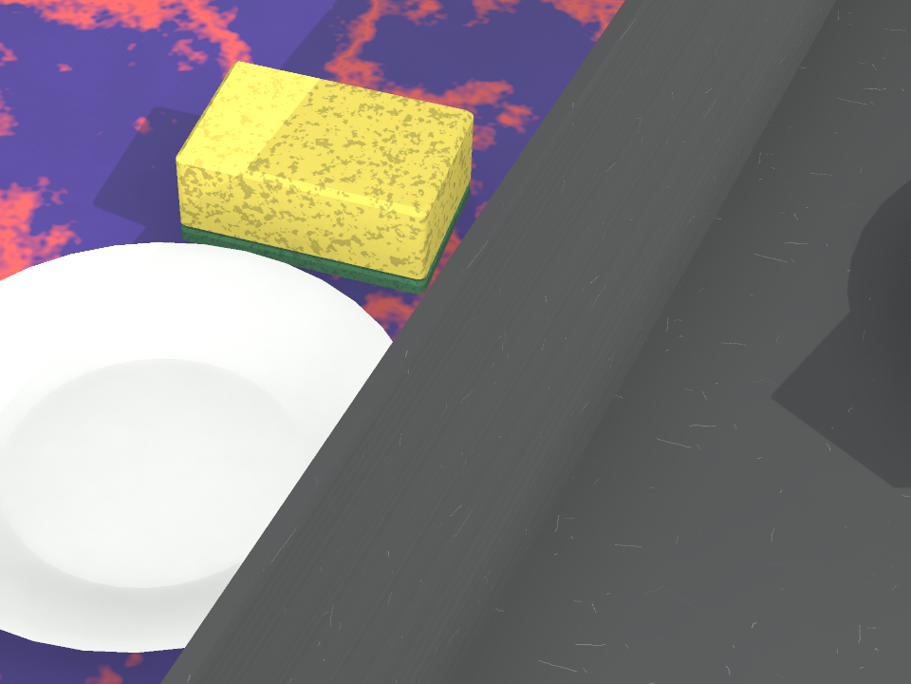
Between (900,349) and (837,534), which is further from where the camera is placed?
(900,349)

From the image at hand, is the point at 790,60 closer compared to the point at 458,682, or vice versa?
the point at 458,682

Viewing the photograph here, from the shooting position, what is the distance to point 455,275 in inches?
19.00

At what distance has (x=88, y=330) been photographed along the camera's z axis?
692mm

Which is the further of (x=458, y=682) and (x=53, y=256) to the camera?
(x=53, y=256)

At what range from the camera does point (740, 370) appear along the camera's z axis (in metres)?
0.698

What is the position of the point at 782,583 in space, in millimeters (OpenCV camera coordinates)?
(97, 72, 636)

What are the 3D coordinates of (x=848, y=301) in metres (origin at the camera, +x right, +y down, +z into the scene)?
(0.133, -0.014, 0.723)

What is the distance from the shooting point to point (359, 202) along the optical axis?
0.700 meters

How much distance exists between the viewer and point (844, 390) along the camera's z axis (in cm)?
69.3

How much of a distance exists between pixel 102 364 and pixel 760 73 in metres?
0.247

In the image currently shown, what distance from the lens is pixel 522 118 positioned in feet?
2.593

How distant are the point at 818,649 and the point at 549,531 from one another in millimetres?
87

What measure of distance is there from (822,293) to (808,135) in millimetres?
83

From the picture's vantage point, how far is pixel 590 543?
0.645 meters

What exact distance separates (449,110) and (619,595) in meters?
0.191

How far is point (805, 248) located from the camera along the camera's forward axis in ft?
2.430

